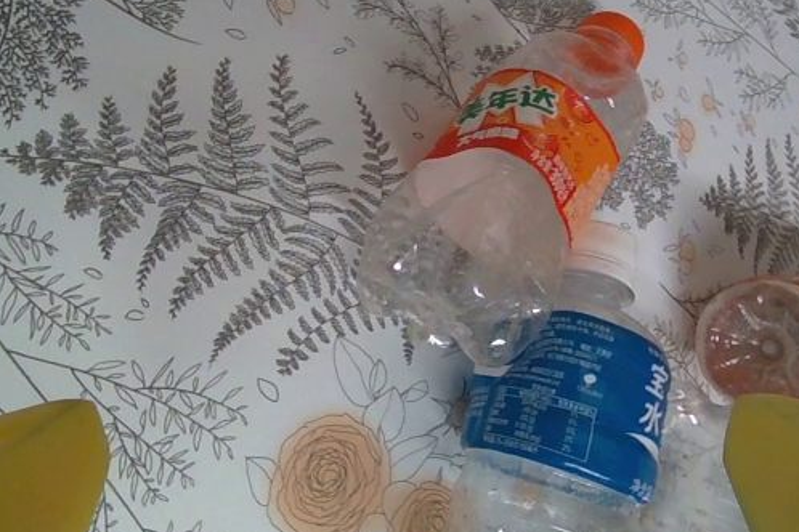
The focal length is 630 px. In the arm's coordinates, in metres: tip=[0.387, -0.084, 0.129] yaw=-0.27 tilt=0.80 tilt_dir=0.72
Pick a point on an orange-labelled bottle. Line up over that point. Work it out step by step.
Orange-labelled bottle: at (527, 157)
Spot straight below the gripper: (232, 374)
Offset right in the image ≈ 0.068 m
Offset up in the image ≈ 0.062 m
Image right, in the arm's axes = (cos(yaw), sin(yaw)) = (cos(-0.27), sin(-0.27)) = (0.964, -0.267)
Image up, in the arm's axes = (-sin(yaw), cos(yaw)) = (0.267, 0.964)
Move = offset right × image right + offset up × image up = 0.068 × (0.964, -0.267) + 0.062 × (0.267, 0.964) = (0.082, 0.042) m
Goal = tip + move = (0.387, -0.084) + (0.082, 0.042) = (0.469, -0.042) m
Length of the move = √(0.082² + 0.042²) = 0.092 m
Lined up already (within 0.02 m)? 0.092 ≥ 0.02, so no
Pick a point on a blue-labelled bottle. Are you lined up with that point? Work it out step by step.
Blue-labelled bottle: at (575, 420)
Spot straight below the gripper: (232, 374)
Offset right in the image ≈ 0.083 m
Offset up in the image ≈ -0.013 m
Image right, in the arm's axes = (cos(yaw), sin(yaw)) = (cos(-0.27), sin(-0.27)) = (0.964, -0.267)
Image up, in the arm's axes = (-sin(yaw), cos(yaw)) = (0.267, 0.964)
Move = offset right × image right + offset up × image up = 0.083 × (0.964, -0.267) + (-0.013) × (0.267, 0.964) = (0.077, -0.035) m
Goal = tip + move = (0.387, -0.084) + (0.077, -0.035) = (0.464, -0.119) m
Length of the move = √(0.077² + (-0.035)²) = 0.085 m
Lined up (within 0.02 m)? 0.085 ≥ 0.02, so no
